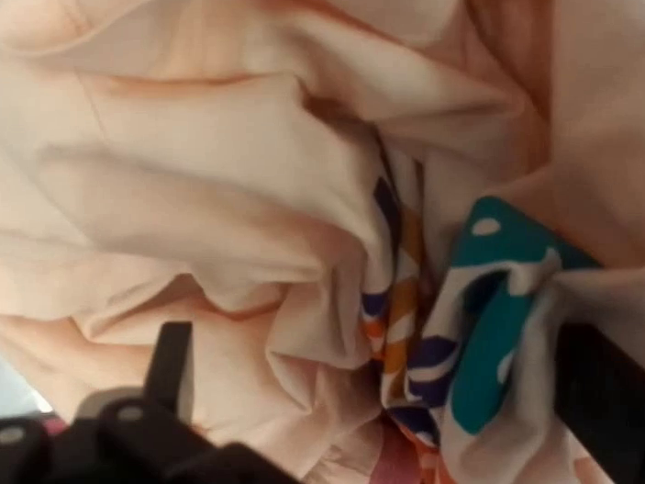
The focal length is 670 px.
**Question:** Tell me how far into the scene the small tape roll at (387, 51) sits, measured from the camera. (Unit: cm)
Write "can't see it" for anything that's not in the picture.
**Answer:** can't see it

**Question:** Can you tell how far pixel (438, 374) is from the camera, in cm?
**Answer:** 15.4

**Question:** farther from camera: pixel (454, 104) than pixel (145, 339)? (Y/N)
**Answer:** N

